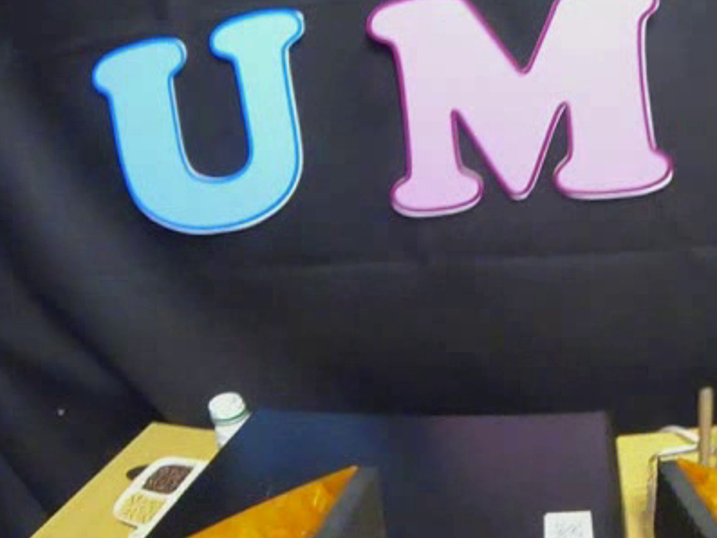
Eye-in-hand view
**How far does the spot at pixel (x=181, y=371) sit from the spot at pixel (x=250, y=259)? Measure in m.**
Around 0.260 m.

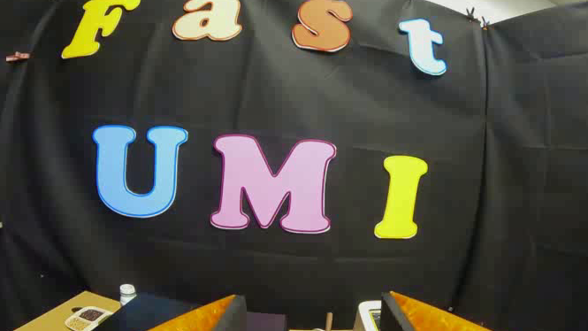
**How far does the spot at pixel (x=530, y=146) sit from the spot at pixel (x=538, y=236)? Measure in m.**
Around 0.356 m.

